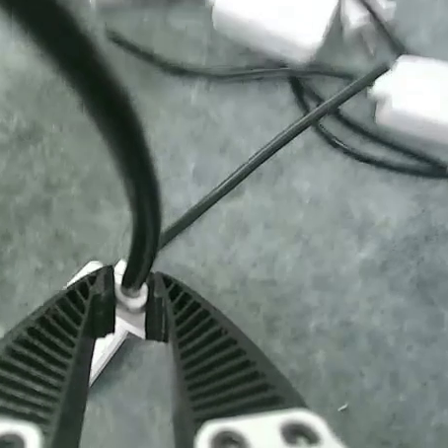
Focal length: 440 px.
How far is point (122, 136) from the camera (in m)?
0.085
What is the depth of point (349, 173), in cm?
20.3
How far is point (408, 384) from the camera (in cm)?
17.6
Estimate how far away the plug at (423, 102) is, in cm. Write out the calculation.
Real size ≈ 3.4 cm
Edges: (415, 136), (434, 59)
Size in the image = √((434 - 415)² + (136 - 59)²) = 79 px
Depth = focal length × real size / size in the image = 440 × 3.4 / 79 = 18.9 cm
